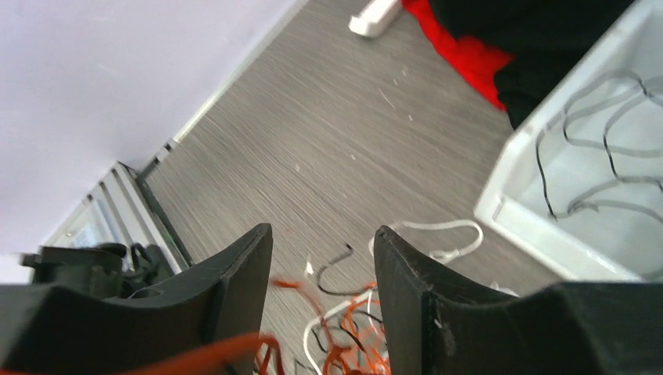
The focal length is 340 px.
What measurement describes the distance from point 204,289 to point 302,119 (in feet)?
1.209

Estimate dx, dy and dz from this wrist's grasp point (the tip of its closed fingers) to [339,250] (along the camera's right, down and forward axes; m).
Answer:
(0.015, 0.039, 0.183)

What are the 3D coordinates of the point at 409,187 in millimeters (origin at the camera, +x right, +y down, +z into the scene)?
(79, -4, 328)

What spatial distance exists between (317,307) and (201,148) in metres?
0.302

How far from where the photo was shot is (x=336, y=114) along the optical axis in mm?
406

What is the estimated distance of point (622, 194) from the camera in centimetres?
24.7

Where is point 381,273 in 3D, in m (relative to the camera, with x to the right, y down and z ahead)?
(0.020, 0.031, 0.129)

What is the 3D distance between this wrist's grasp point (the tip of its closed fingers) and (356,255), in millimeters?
181

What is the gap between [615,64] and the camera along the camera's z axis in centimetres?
23.4

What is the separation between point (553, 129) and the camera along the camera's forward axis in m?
0.231

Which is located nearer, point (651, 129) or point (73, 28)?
point (651, 129)

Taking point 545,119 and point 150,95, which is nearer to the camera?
point 545,119

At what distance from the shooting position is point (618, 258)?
23.4 centimetres

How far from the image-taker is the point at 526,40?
11.78 inches

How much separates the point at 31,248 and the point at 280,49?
523 mm

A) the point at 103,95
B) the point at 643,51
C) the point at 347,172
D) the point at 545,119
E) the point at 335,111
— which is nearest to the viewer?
the point at 545,119

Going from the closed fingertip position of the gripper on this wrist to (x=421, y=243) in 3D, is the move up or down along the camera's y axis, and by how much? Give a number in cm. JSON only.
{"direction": "down", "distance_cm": 2.8}

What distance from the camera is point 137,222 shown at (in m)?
0.484

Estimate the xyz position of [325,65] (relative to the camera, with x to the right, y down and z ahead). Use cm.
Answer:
(-0.2, -16.9, 45.0)

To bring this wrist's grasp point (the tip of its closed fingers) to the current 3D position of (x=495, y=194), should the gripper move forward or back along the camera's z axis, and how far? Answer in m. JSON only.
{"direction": "forward", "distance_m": 0.093}

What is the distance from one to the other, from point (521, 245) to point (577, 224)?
0.054m

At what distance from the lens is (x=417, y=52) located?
1.280ft

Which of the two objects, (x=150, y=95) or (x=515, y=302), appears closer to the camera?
(x=515, y=302)

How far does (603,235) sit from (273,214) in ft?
0.980

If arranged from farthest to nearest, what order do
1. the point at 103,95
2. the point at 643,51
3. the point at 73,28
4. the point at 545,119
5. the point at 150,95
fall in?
the point at 150,95
the point at 103,95
the point at 73,28
the point at 643,51
the point at 545,119

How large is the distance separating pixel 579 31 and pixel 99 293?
1.501 ft

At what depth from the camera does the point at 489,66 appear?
32.5cm
